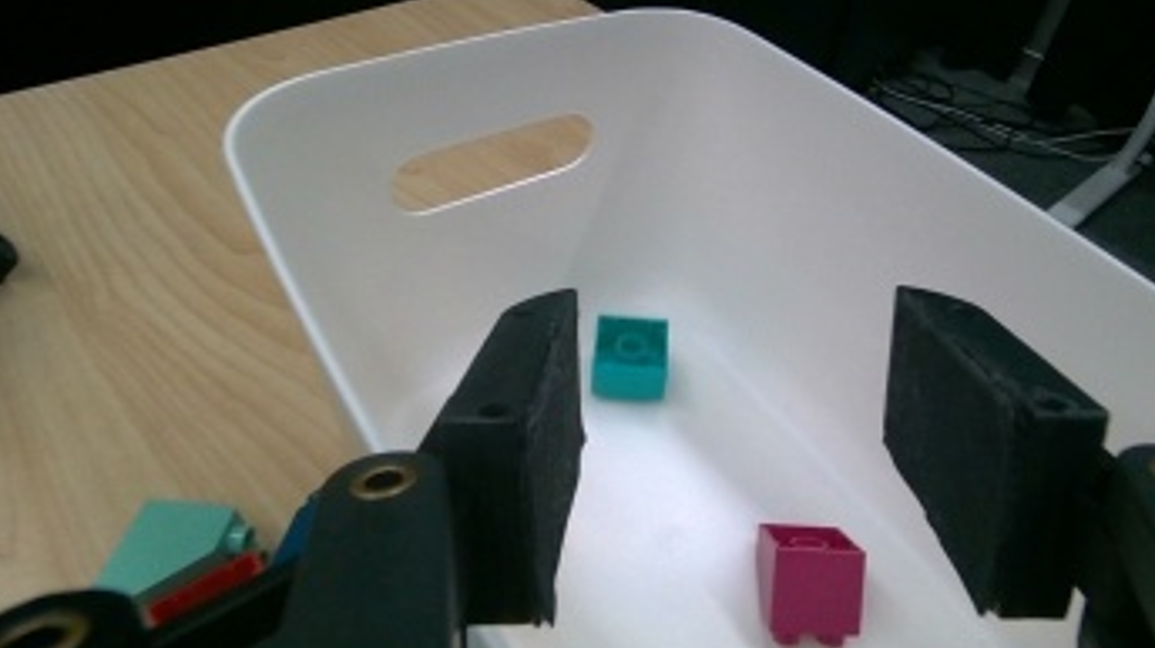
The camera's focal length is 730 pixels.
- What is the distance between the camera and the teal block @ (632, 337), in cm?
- 32.4 centimetres
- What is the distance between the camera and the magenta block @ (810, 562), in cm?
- 24.3 centimetres
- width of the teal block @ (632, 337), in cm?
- 3.1 centimetres
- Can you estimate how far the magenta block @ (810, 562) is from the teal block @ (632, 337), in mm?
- 125 millimetres
